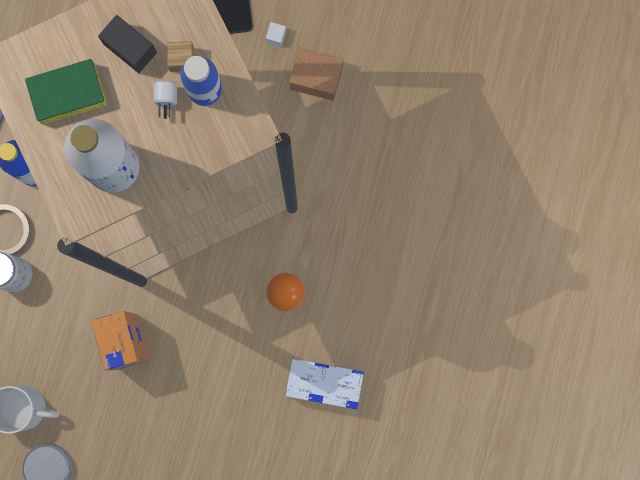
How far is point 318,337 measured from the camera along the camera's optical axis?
2.22 metres

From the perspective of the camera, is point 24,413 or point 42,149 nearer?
point 42,149

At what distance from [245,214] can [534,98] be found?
59.2 cm

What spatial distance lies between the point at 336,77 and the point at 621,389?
78.5 cm

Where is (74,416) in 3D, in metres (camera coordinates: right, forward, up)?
(-0.454, 2.199, -0.326)

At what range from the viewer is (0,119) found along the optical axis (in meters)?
2.25

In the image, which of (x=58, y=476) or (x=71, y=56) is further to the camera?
(x=58, y=476)

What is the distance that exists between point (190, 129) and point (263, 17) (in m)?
0.77

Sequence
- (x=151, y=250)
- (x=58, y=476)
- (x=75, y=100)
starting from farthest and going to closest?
(x=58, y=476) > (x=151, y=250) > (x=75, y=100)

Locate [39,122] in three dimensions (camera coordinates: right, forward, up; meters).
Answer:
(-0.368, 1.561, 0.154)

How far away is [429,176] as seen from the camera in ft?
7.38

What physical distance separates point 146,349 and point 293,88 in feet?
1.84

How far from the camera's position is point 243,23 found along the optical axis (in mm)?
2268

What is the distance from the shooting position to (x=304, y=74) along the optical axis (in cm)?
220.5

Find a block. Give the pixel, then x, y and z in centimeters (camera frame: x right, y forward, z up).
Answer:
[276,34], at (-8.2, 223.8, 38.7)

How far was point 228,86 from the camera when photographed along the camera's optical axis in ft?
5.14

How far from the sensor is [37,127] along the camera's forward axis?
5.119ft

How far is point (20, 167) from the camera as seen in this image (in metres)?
2.10
